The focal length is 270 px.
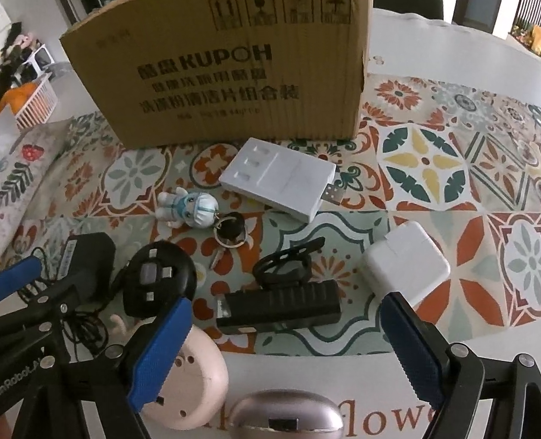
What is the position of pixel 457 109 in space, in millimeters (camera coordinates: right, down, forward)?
(208, -127, 226)

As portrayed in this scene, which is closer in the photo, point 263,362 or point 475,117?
point 263,362

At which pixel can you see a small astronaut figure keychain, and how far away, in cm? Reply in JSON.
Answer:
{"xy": [190, 207], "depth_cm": 17.8}

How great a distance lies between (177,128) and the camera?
8.67 inches

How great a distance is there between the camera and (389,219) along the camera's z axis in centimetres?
17.9

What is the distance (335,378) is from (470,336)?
0.320ft

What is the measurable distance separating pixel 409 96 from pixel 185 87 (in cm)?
22.9

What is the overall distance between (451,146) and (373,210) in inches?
4.58

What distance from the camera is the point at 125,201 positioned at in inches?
8.82

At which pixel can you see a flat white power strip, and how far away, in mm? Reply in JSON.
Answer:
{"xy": [281, 181], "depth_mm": 186}

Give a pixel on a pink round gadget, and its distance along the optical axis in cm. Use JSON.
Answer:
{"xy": [190, 388], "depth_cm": 11.5}

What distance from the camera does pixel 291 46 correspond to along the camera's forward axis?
0.139m

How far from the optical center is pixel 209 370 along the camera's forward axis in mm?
122

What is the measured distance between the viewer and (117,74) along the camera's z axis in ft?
0.533

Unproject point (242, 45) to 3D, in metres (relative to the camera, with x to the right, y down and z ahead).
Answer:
(-0.019, -0.110, 0.142)

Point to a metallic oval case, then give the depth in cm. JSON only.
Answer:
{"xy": [285, 430], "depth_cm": 10.2}

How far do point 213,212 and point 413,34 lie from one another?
44.7 cm

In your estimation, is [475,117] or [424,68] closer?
[475,117]

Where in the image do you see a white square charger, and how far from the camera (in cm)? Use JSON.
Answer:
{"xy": [406, 262], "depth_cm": 13.4}

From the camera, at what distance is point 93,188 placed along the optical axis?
241 millimetres

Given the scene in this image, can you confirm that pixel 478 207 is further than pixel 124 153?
No

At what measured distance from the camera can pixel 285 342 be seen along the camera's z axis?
0.151 m
